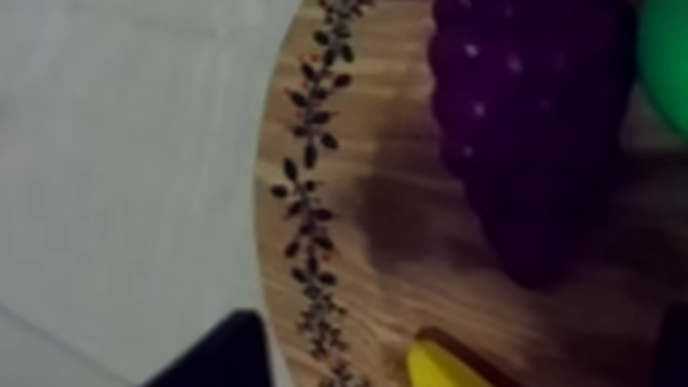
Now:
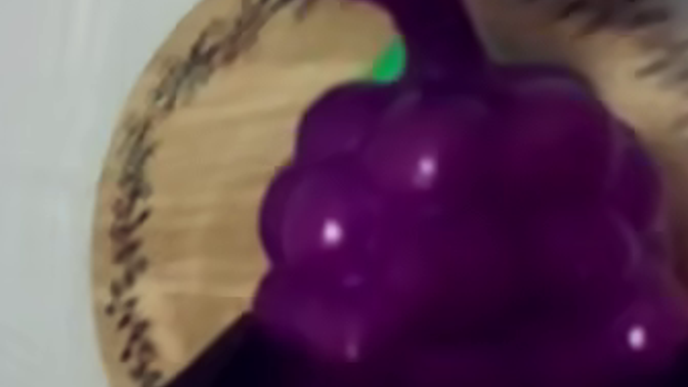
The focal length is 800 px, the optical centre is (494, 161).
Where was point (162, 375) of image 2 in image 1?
[326, 274]
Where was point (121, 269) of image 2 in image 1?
[292, 140]
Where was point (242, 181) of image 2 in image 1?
hidden
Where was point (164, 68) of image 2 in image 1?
out of view
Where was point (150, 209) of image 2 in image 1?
[341, 71]
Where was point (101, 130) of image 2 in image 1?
out of view
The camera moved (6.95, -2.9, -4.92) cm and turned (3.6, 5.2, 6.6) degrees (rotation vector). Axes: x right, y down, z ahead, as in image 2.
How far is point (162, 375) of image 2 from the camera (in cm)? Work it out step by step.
Same point in image 1: (326, 274)
Lens distortion: too large to triangulate
Estimated depth ≈ 33.8 cm
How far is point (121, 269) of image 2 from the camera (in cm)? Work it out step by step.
Same point in image 1: (292, 140)
Lens distortion: too large to triangulate
Estimated depth ≈ 33.9 cm
